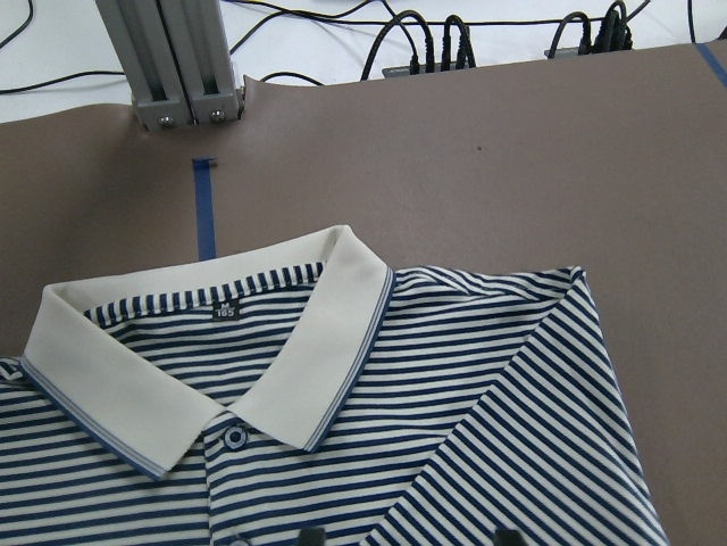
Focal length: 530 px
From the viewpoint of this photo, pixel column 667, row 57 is 42 cm away.
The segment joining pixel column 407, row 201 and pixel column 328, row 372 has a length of 13 cm.
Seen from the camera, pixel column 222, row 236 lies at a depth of 32 cm.
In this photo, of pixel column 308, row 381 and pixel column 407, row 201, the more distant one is pixel column 407, row 201.
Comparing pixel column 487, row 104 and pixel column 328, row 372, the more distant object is pixel column 487, row 104.
